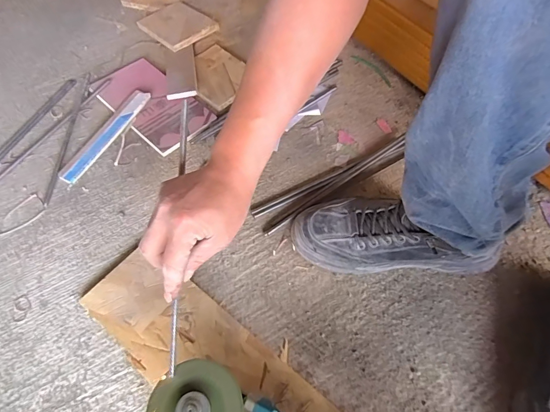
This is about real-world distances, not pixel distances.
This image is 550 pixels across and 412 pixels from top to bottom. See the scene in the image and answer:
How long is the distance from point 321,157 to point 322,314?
254 millimetres

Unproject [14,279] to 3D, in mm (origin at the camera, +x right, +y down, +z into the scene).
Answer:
(-343, 97, 457)

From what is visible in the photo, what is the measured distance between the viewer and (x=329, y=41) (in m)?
0.31

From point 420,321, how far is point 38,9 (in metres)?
1.00

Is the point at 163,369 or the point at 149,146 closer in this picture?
the point at 163,369

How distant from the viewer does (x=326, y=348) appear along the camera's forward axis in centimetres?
42.2

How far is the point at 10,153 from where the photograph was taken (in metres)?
0.57

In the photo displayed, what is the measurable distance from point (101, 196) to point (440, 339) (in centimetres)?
50.5

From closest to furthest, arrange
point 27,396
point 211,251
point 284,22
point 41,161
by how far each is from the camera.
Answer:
point 284,22
point 211,251
point 27,396
point 41,161

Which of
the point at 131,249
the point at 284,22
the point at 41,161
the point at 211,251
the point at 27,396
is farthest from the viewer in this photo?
the point at 41,161

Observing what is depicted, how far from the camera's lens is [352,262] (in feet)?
1.46

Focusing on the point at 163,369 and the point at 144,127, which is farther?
the point at 144,127

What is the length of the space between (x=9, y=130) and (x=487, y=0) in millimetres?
701

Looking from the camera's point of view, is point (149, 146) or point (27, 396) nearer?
point (27, 396)

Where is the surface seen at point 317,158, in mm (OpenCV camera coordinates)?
(69, -77, 572)

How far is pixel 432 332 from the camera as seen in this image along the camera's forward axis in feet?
1.42

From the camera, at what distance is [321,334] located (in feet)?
1.42

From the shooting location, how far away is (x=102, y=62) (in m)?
0.69

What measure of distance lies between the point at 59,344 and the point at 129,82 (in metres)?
0.45

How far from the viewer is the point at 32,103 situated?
0.63m

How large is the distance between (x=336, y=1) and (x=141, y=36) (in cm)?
58.3

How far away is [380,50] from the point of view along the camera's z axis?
69.7cm

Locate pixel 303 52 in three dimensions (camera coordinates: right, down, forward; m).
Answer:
(0.024, -0.133, 0.303)
